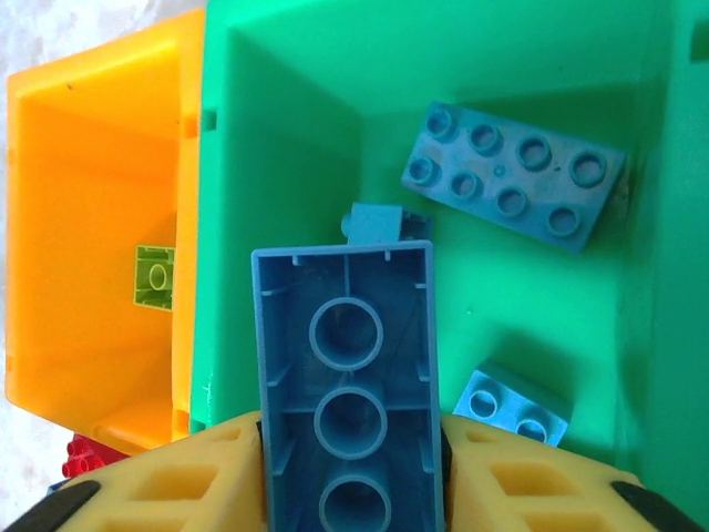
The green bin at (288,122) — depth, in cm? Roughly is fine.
about 14 centimetres

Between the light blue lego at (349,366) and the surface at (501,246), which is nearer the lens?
the light blue lego at (349,366)

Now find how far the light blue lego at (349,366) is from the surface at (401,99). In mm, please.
about 119 millimetres

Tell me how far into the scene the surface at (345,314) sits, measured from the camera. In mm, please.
about 84 millimetres

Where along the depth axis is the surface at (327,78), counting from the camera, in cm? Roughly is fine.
about 15 centimetres

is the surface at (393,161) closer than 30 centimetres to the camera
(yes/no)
yes

